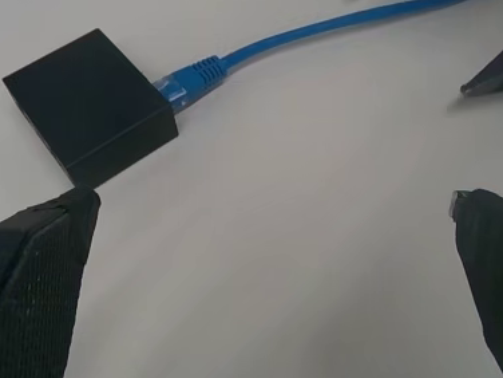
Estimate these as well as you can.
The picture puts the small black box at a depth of 202 mm.
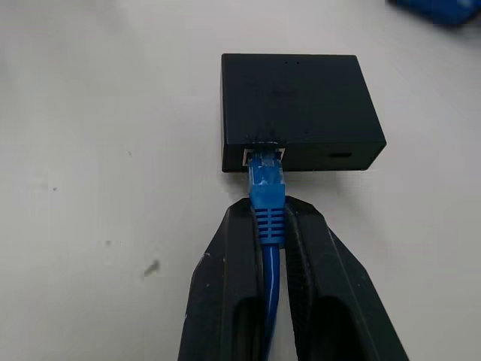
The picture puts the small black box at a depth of 99 mm.
